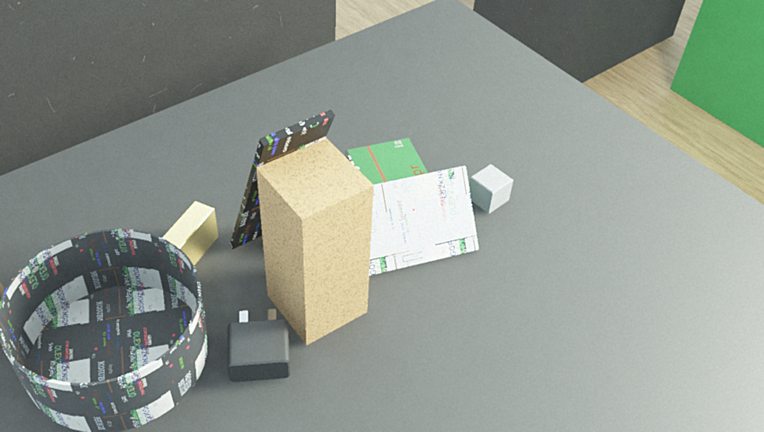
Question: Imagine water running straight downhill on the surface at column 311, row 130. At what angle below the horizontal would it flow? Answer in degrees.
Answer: 68°

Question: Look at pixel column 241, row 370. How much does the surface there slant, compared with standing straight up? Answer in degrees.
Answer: 0°

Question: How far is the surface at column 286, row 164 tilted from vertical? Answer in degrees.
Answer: 90°

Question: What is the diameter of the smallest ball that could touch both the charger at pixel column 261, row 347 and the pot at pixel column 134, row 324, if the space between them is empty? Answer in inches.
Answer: 0.6 inches

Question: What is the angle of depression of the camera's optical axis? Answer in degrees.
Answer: 46°

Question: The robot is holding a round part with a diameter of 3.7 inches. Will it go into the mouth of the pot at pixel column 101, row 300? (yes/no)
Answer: Yes

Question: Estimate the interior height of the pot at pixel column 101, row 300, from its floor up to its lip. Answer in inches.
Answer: 2.5 inches

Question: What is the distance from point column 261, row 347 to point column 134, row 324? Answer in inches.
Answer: 4.4 inches

